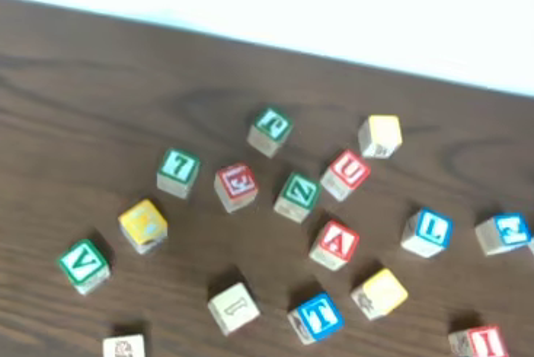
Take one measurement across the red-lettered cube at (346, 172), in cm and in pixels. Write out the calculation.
Physical size ≈ 4.2 cm
Endpoints: (328, 191), (360, 159)
Size in the image = √((360 - 328)² + (191 - 159)²) = 45 px
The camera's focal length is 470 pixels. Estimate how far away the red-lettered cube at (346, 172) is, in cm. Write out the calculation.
Distance from the camera = focal length × physical size / size in the image = 470 × 4.2 / 45 = 43.9 cm
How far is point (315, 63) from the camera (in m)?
0.524
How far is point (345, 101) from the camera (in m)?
0.510
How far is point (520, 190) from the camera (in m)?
0.493
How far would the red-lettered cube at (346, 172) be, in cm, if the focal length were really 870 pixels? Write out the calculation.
Distance from the camera = focal length × physical size / size in the image = 870 × 4.2 / 45 = 81.2 cm
